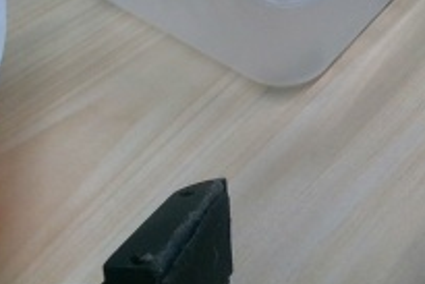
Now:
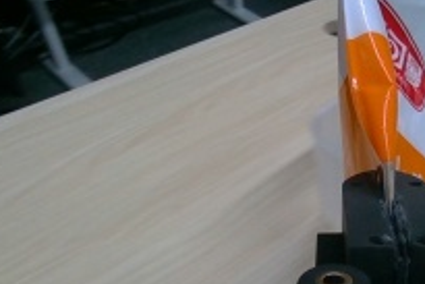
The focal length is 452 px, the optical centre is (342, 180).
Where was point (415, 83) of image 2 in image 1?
out of view
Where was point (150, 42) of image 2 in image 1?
out of view
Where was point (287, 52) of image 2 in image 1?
out of view
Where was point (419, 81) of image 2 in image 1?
out of view
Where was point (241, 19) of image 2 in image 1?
out of view
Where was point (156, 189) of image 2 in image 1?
out of view
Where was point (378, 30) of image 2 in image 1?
out of view
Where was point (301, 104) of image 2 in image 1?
out of view
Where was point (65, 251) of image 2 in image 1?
out of view
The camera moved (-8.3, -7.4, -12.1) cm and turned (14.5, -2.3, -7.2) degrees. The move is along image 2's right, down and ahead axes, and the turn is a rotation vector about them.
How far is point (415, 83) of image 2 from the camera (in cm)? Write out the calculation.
Same point in image 1: out of view, so can't triangulate
Depth by eye: about 14.3 cm
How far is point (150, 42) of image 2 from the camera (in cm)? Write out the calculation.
Same point in image 1: out of view, so can't triangulate
Depth by eye: about 184.7 cm
